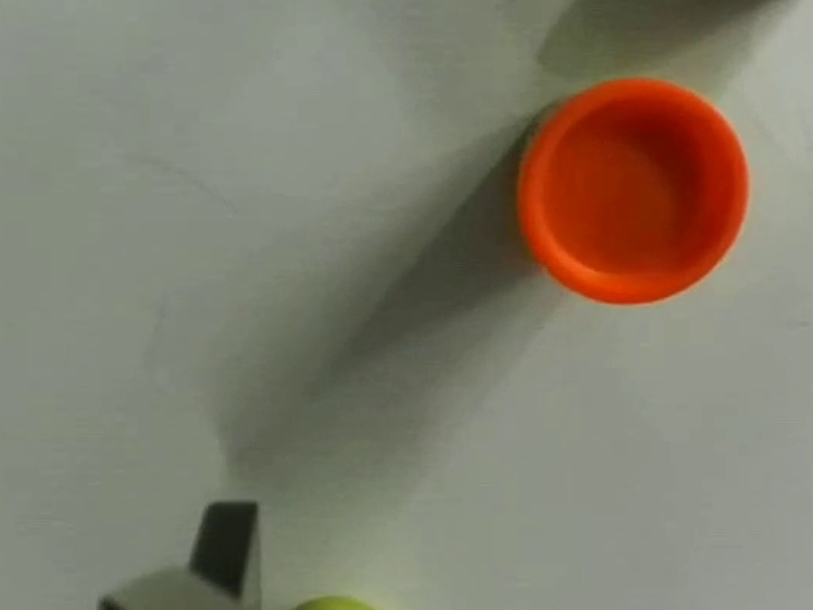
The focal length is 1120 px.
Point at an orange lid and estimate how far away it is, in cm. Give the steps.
Pixel: (634, 163)
Edges: (518, 190), (746, 190)
Span in pixels = 746 - 518 = 228 px
Actual span: about 5.1 cm
Depth = focal length * actual span / span in pixels = 1120 * 5.1 / 228 = 25.1 cm
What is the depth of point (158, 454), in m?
0.328
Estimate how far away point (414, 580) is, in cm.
33.9
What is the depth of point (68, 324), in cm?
31.8
